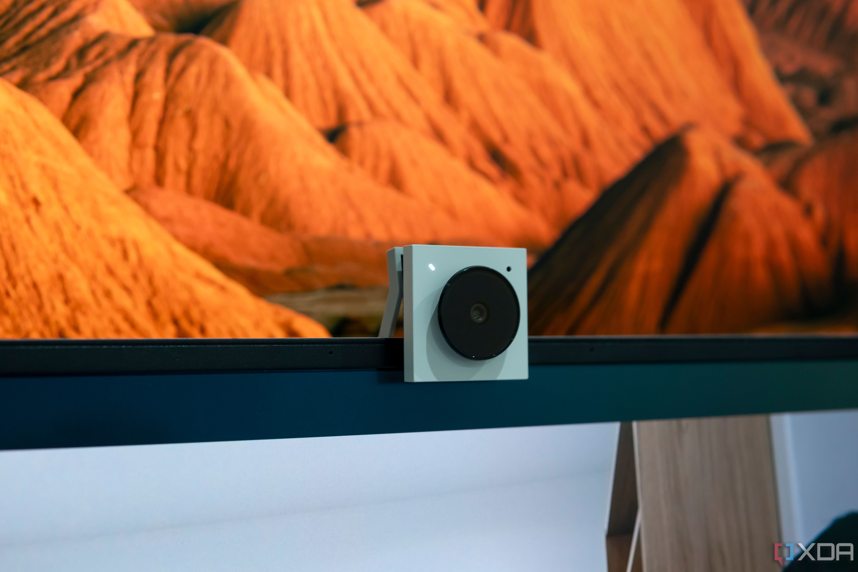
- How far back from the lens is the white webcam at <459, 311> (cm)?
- 23.2 cm
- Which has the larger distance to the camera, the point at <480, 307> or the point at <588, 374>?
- the point at <588, 374>
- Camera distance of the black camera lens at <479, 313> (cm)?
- 23.6 cm
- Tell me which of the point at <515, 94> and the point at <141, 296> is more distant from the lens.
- the point at <515, 94>
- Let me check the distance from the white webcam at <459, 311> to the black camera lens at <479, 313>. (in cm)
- 0.6 cm
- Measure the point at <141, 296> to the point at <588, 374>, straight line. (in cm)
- 14.6 cm
